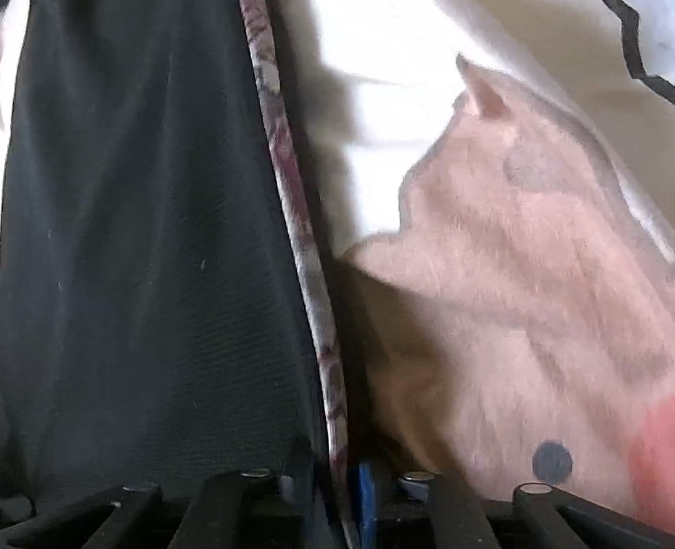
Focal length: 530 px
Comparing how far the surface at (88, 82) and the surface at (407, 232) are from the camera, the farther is the surface at (88, 82).
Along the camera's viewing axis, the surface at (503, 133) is 12.6 centimetres out.
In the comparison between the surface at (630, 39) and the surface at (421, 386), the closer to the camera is the surface at (630, 39).
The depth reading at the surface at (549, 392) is 11.8 centimetres.
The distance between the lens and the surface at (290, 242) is 15.0 centimetres.
